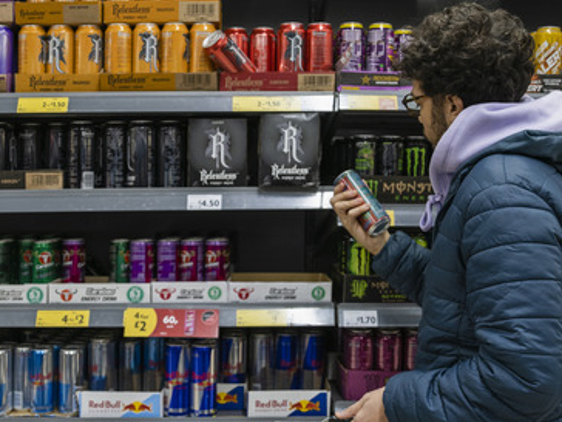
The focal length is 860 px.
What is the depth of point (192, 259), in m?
2.689
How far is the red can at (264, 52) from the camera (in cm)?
266.4
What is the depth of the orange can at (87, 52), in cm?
268.6
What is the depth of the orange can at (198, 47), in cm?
264.8
